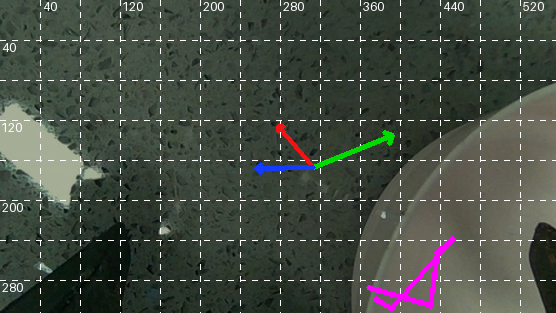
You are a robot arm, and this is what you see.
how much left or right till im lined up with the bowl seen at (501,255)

5.7 cm to the right

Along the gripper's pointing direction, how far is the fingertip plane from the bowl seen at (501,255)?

~3.0 cm

